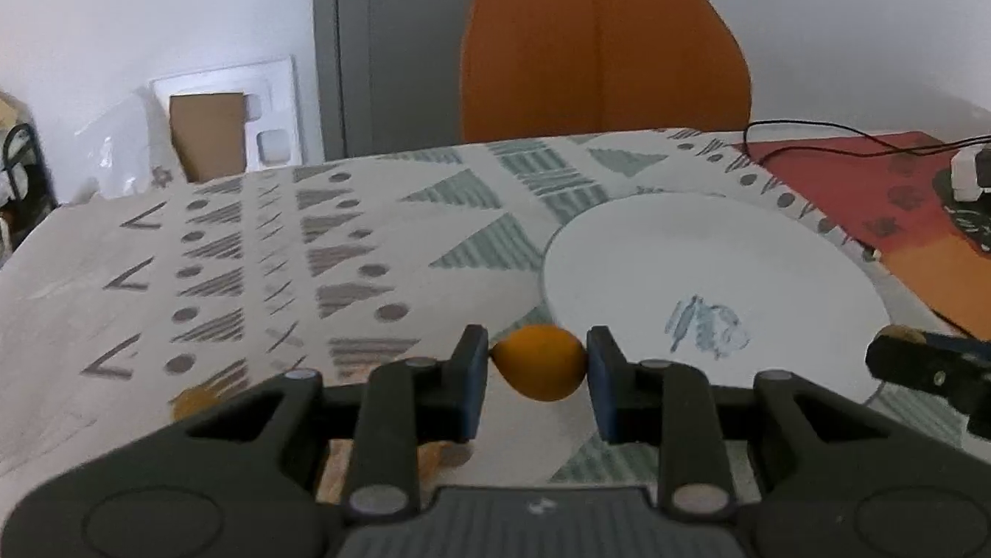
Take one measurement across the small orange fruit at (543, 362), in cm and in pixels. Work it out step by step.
Physical size ≈ 2.1 cm
Endpoints: (520, 329), (567, 396)
Apparent size = sqrt((567 - 520)^2 + (396 - 329)^2) = 82 px
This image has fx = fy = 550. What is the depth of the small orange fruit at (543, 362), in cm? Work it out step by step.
Distance from the camera = focal length * physical size / apparent size = 550 * 2.1 / 82 = 14.1 cm
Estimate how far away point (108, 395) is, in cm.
21.3
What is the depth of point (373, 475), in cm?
6.4
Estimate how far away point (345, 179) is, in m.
0.433
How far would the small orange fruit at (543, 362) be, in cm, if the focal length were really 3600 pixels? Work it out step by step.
Distance from the camera = focal length * physical size / apparent size = 3600 * 2.1 / 82 = 92.2 cm
